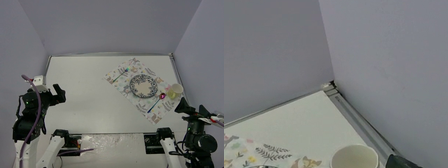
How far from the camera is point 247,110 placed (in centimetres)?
88.1

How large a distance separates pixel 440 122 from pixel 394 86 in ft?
0.429

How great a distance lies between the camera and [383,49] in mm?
582

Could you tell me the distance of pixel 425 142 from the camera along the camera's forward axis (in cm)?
54.9

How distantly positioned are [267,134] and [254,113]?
0.134 meters

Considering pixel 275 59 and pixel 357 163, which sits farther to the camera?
pixel 275 59

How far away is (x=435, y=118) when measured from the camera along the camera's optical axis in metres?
0.495

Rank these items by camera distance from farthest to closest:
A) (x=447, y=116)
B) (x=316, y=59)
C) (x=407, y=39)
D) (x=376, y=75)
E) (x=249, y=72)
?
(x=316, y=59) → (x=249, y=72) → (x=376, y=75) → (x=407, y=39) → (x=447, y=116)

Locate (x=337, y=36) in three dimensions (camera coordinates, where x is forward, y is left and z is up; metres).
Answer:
(0.789, -0.001, 0.122)

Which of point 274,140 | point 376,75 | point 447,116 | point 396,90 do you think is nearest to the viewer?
point 447,116

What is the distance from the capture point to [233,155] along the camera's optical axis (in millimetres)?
713

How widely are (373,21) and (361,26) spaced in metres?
0.059

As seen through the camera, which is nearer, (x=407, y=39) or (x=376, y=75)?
(x=407, y=39)

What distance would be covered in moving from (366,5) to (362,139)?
11.79 inches

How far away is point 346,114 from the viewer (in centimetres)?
79.2

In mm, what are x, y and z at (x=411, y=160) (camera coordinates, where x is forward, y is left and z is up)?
(627, -160, -165)

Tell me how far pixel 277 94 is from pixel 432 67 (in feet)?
1.799

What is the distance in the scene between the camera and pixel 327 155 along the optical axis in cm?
65.6

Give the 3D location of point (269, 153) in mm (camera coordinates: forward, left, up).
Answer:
(693, 164, -173)

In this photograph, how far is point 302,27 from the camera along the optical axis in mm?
839

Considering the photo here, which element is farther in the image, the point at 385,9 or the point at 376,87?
the point at 376,87

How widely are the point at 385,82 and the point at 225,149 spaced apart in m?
0.454

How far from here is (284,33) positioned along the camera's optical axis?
0.826 metres
